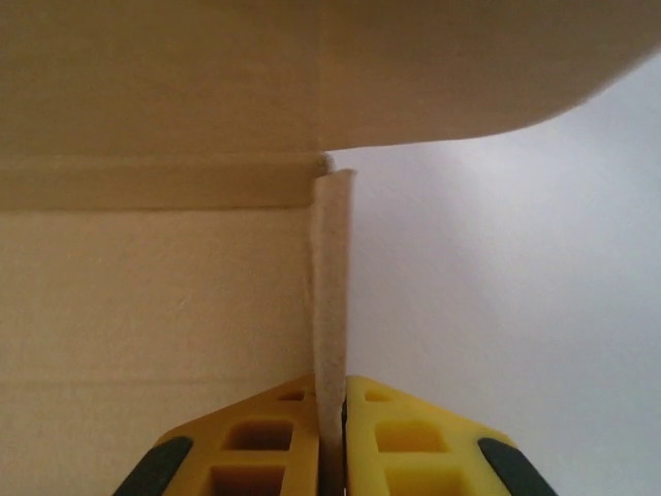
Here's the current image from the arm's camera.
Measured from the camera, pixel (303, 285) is 4.1 inches away.
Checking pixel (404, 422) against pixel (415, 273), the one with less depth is pixel (404, 422).
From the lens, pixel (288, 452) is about 2.4 inches away.
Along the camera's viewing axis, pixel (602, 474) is 4.1 inches out.
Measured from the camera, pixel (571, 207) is 4.1 inches away.
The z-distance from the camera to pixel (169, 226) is 4.2 inches.
